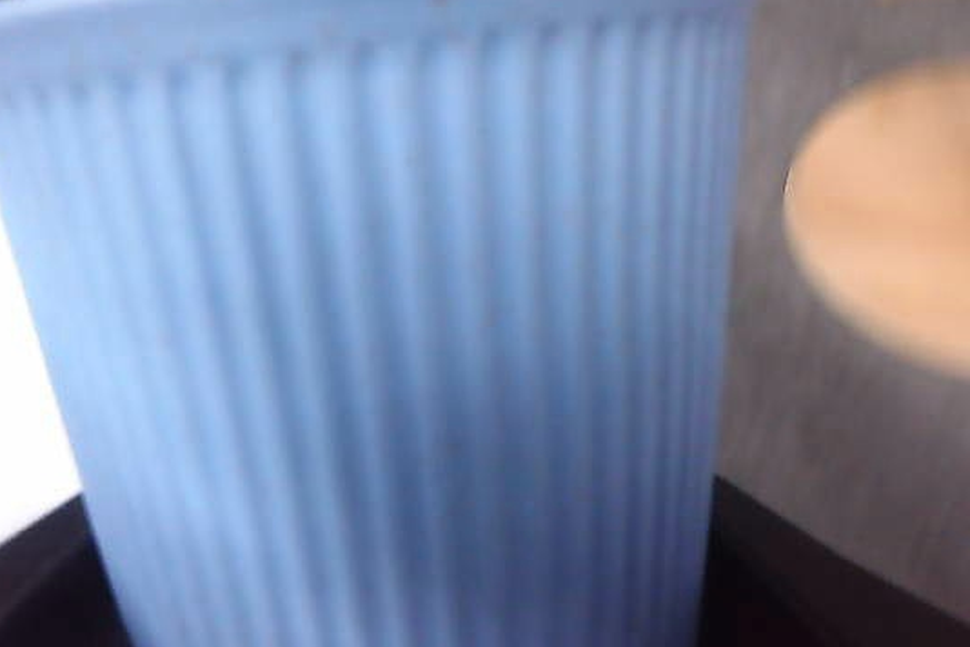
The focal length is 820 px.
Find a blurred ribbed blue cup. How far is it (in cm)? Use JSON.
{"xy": [371, 342], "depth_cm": 6.3}
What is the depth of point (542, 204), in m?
0.062
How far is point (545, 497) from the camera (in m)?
0.071
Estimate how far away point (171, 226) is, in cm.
6.2
